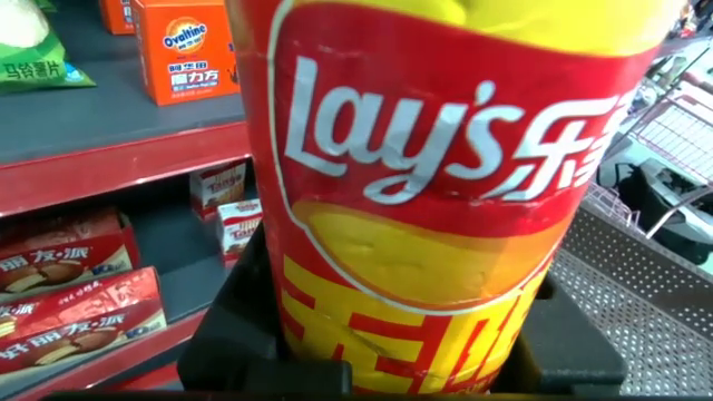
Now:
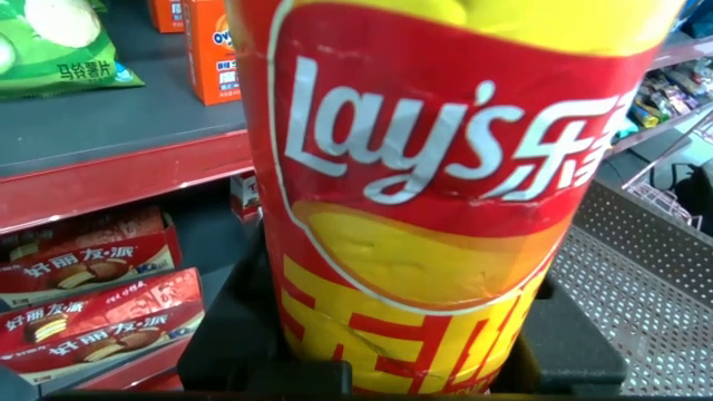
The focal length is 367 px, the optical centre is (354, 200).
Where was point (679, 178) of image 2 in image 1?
[621, 177]
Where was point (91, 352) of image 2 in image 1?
[44, 354]
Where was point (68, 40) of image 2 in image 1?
[15, 40]
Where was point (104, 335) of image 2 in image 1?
[56, 337]
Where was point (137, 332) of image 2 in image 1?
[93, 332]
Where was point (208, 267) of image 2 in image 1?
[168, 267]
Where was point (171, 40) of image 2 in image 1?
[122, 42]
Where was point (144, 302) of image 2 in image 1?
[99, 301]
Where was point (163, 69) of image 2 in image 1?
[115, 70]
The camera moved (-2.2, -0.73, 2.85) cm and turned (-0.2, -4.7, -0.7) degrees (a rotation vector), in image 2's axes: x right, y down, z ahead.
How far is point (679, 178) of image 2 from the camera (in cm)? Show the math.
Match in image 1: (621, 177)
Lens distortion: small
Corrected for the turn = (621, 177) rotated by (0.2, 4.7, 0.7) degrees = (670, 178)
Shift in x = 670 - 679 = -9 px, too small to triangulate
Depth by eye ~ 192.8 cm
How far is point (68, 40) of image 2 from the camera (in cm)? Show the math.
Match in image 1: (15, 40)
Lens distortion: small
Corrected for the turn = (15, 40) rotated by (0.2, 4.7, 0.7) degrees = (68, 46)
Shift in y = 46 - 40 = 6 px, too small to triangulate
Depth by eye ~ 29.5 cm
